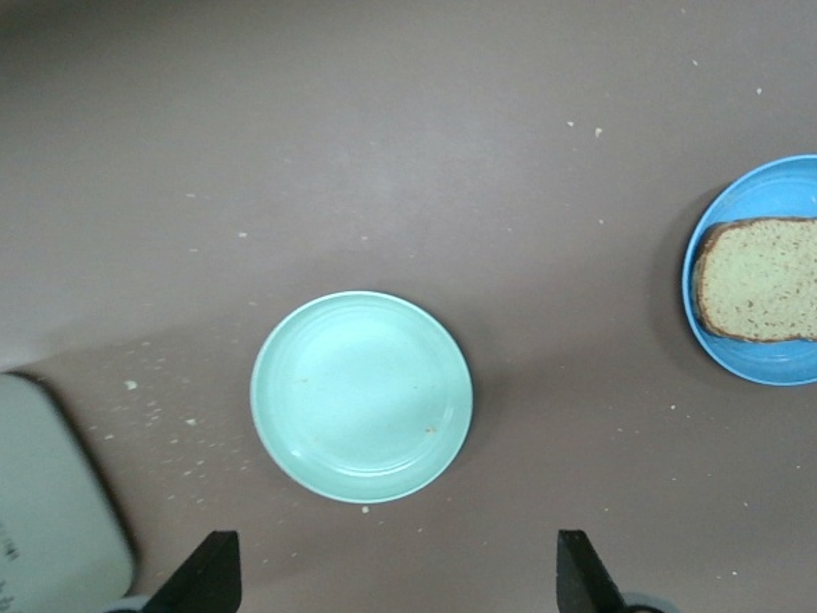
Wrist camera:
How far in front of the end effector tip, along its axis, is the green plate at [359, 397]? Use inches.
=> 13.2 in
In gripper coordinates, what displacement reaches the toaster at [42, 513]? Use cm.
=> 31.3 cm to the left, 10.6 cm down, 26.5 cm forward
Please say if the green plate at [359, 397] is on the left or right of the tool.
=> left
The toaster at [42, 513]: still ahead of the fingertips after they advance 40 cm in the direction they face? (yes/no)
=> no
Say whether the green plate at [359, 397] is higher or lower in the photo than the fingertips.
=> higher
